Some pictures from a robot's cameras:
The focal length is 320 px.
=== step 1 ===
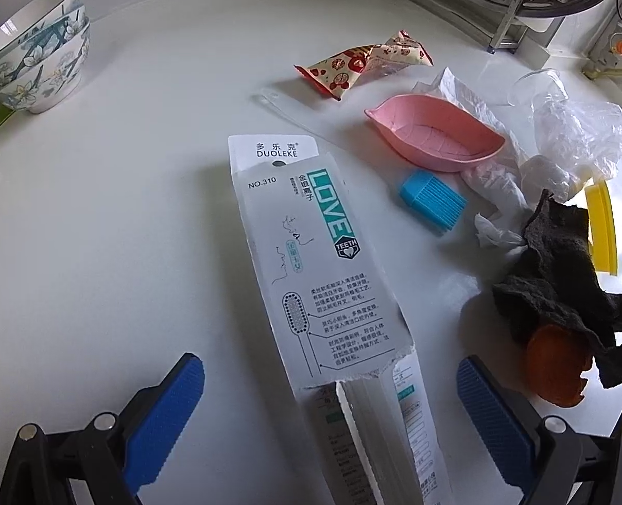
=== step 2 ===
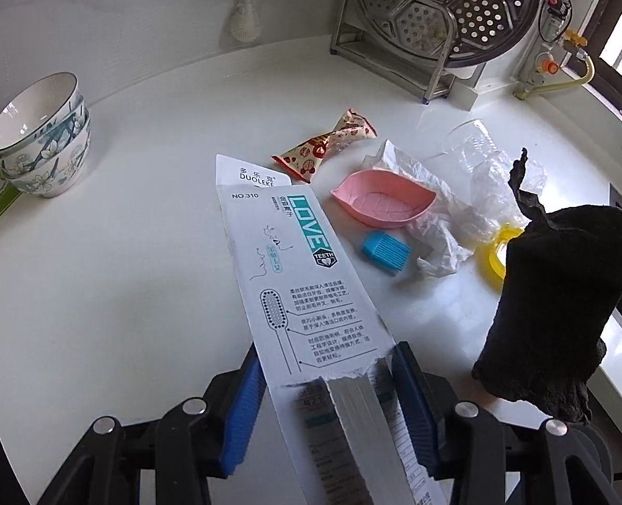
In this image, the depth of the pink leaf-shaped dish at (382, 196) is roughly 11.9 inches.
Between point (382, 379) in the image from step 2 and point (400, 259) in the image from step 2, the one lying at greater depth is point (400, 259) in the image from step 2.
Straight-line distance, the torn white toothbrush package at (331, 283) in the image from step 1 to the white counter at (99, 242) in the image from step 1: 5.3 inches.
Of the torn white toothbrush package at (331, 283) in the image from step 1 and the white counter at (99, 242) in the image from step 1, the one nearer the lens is the torn white toothbrush package.
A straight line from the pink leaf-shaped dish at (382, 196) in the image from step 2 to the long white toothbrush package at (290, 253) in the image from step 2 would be 7.3 inches long.
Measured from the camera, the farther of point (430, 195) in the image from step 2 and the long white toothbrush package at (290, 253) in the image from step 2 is point (430, 195) in the image from step 2.
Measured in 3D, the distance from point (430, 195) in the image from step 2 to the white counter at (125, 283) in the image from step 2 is 11.2 inches.
